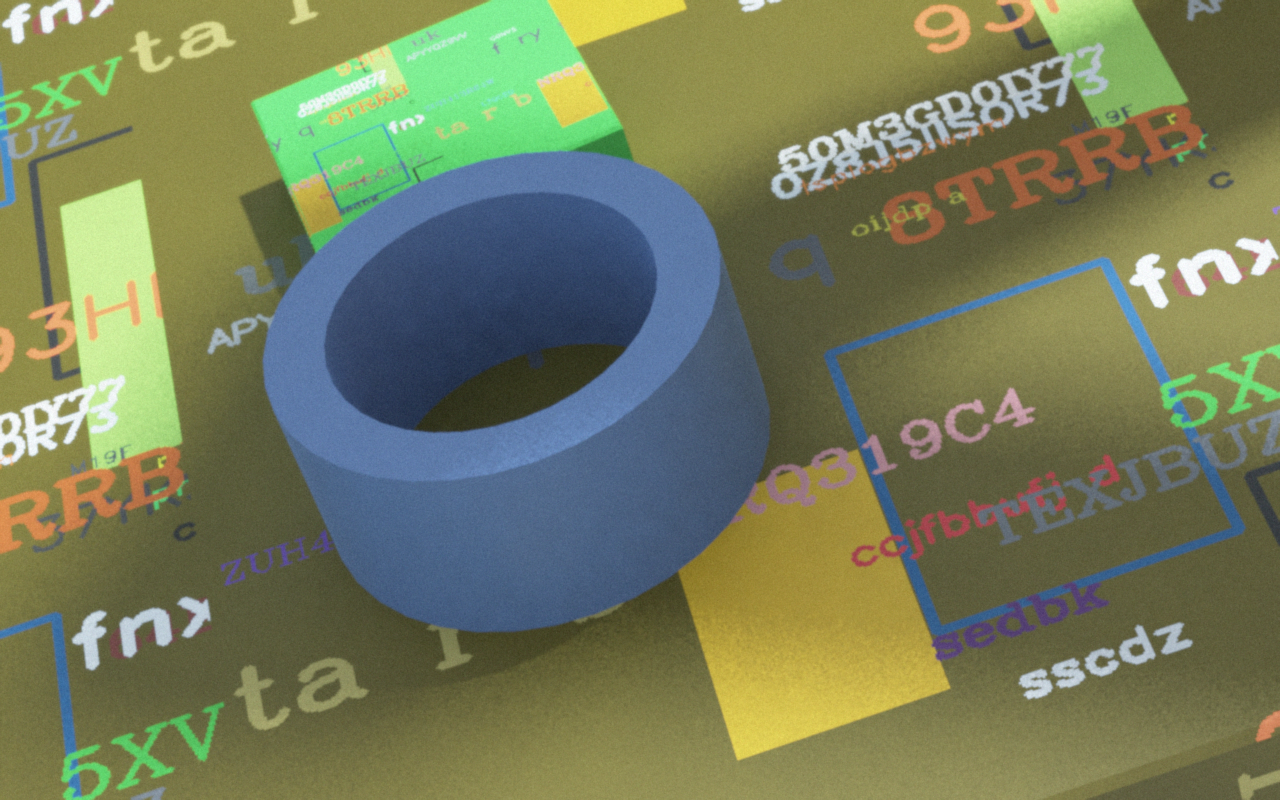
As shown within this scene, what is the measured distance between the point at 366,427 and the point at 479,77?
146 mm

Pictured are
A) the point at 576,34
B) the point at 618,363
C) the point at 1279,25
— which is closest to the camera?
the point at 618,363

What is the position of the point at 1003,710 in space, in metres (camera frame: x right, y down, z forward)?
(0.074, 0.063, 0.685)

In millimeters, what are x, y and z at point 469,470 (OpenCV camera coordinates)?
(-36, 15, 705)

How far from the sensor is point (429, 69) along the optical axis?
847 millimetres

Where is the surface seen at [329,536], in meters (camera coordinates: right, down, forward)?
(-0.071, 0.031, 0.773)

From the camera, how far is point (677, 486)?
0.725m

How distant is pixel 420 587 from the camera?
735mm

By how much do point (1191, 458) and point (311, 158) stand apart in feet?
0.783

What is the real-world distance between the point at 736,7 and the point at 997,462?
0.190m

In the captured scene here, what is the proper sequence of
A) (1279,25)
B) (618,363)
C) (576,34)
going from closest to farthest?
(618,363)
(1279,25)
(576,34)

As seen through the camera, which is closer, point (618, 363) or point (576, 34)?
point (618, 363)

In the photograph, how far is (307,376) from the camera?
2.427 feet

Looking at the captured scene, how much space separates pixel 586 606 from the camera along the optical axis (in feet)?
2.401

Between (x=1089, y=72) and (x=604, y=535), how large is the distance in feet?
0.621

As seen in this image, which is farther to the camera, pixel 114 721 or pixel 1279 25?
pixel 1279 25

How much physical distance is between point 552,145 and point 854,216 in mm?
75

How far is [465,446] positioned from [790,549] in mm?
76

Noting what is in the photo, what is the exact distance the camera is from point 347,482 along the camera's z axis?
2.359 feet

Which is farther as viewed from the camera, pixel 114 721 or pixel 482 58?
pixel 482 58

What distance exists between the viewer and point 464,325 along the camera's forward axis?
31.10 inches

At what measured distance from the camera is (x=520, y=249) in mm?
779

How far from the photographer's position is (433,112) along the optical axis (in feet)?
2.735
